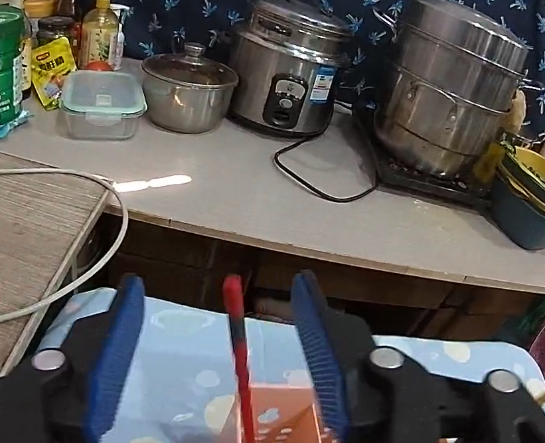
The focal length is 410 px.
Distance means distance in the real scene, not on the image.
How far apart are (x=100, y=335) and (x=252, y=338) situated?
39.4 centimetres

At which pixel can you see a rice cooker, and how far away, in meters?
(285, 69), 0.723 meters

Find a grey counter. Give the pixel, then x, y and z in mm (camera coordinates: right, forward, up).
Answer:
[282, 195], at (16, 658, 42)

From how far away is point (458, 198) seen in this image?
78.6cm

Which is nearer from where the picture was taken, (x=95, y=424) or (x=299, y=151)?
(x=95, y=424)

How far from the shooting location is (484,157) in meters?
0.850

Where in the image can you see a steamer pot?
(448, 89)

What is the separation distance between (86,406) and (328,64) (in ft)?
2.524

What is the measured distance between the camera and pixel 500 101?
0.681 m

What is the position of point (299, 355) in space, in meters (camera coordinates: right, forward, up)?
(0.034, 0.463, -0.158)

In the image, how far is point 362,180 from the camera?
773 mm

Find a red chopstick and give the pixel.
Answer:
[239,368]

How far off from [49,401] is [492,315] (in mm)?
1006

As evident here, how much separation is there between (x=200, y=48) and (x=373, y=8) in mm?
487

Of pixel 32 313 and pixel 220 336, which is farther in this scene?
pixel 220 336

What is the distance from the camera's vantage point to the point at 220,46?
3.202 ft

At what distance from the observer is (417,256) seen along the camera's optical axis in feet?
2.050

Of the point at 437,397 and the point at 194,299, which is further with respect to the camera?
the point at 194,299

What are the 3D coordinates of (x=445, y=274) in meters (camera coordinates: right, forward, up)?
(0.277, 0.611, -0.089)

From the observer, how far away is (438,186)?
30.09 inches

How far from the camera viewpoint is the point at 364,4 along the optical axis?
35.20 inches

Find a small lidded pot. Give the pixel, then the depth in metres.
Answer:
(189, 89), 0.680 metres
